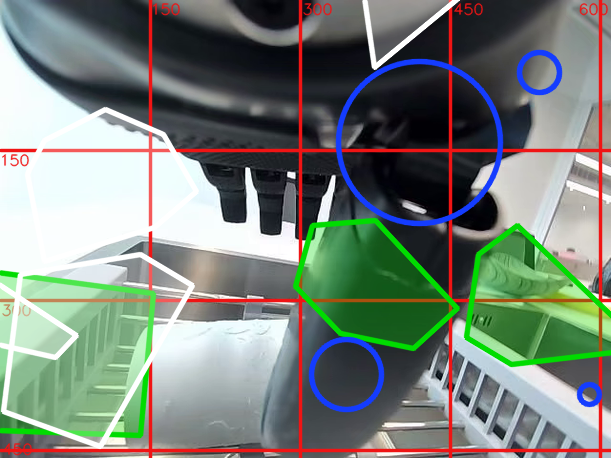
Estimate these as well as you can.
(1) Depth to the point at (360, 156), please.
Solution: about 6.5 cm
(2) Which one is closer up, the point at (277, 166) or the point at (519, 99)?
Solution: the point at (519, 99)
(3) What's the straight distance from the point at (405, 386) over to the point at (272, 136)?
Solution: about 6.6 cm
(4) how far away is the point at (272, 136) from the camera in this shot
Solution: about 6.1 cm
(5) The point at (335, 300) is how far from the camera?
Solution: about 6.5 cm
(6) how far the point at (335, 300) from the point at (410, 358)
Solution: about 2.2 cm
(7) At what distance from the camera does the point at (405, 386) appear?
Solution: about 7.1 cm
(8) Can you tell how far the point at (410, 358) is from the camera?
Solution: about 6.6 cm
